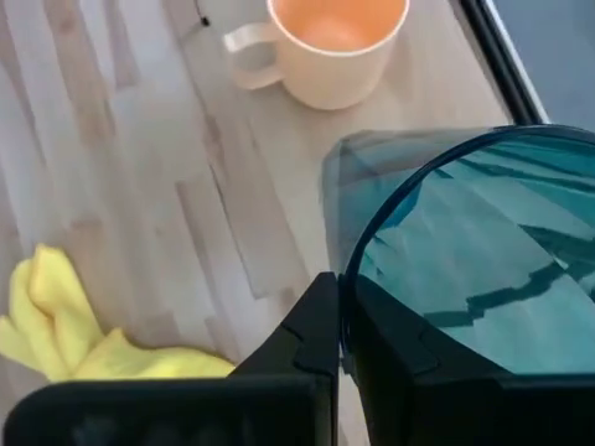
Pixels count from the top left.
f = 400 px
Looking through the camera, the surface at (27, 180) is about 45.6 cm away.
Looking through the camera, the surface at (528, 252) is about 14.5 cm away.
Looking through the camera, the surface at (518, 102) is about 45.9 cm away.
